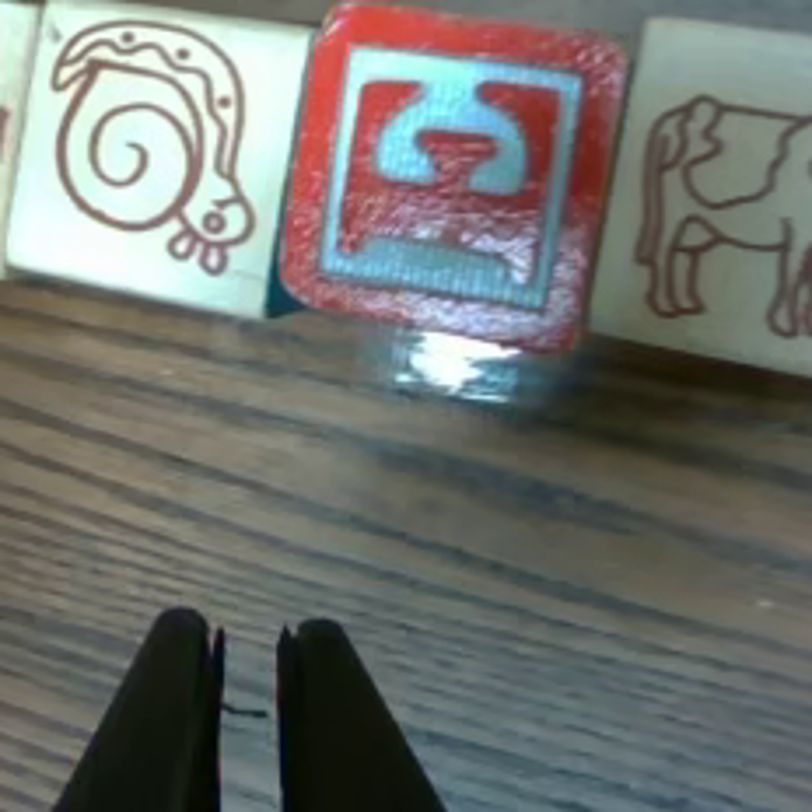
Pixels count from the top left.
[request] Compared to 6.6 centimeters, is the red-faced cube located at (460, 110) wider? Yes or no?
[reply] no
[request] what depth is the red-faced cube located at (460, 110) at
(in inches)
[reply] 4.2 inches
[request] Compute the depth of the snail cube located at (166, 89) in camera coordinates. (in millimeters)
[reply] 116 millimeters
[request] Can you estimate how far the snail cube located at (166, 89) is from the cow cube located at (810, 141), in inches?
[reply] 2.4 inches
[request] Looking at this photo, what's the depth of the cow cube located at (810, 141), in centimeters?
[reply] 9.9 centimeters
